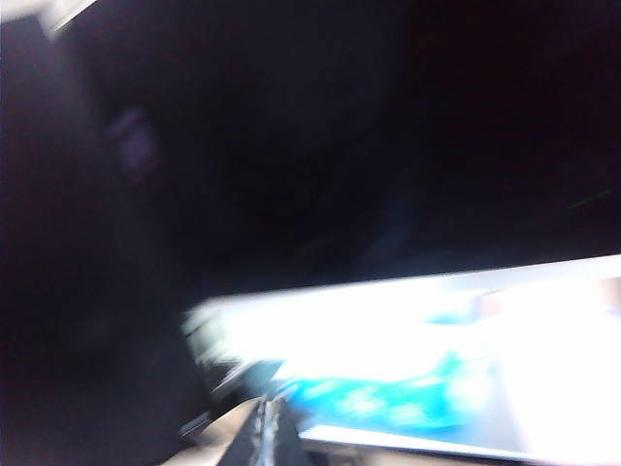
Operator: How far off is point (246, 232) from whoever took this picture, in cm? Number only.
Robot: 52.5
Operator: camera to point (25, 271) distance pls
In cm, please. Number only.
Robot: 55.4
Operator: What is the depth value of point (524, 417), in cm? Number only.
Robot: 39.9
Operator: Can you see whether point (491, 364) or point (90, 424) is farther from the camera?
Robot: point (90, 424)
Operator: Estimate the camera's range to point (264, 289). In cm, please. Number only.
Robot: 54.2
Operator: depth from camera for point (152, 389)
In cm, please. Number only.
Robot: 62.4
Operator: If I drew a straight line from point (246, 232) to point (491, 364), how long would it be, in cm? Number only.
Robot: 30.9
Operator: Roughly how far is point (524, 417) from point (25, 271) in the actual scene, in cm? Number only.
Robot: 58.3
